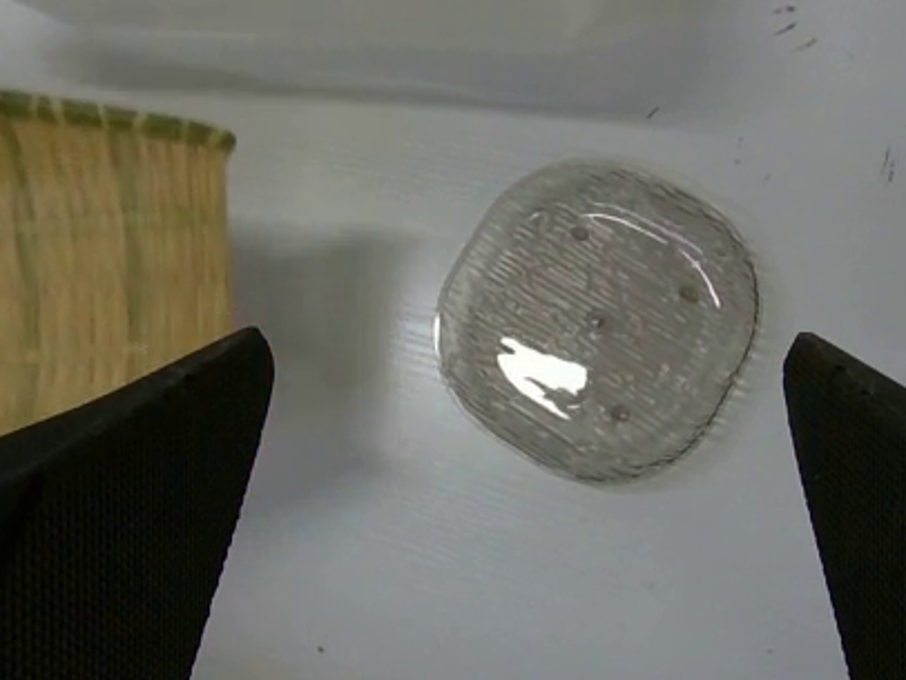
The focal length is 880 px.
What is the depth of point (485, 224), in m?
0.449
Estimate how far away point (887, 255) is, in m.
0.408
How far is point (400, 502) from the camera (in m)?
0.420
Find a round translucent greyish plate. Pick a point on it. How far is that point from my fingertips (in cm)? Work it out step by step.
Where the fingertips would meet: at (525, 349), depth: about 14.9 cm
Round translucent greyish plate: at (596, 322), depth: about 42.5 cm
Ahead = object depth - fingertip depth = 42.5 - 14.9 = 27.6 cm
Right of the fingertips: about 2.4 cm
Down from the fingertips: about 2.2 cm
Straight-line distance = sqrt(ahead^2 + right^2 + down^2) = sqrt(27.6^2 + 2.4^2 + 2.2^2) = 27.8 cm
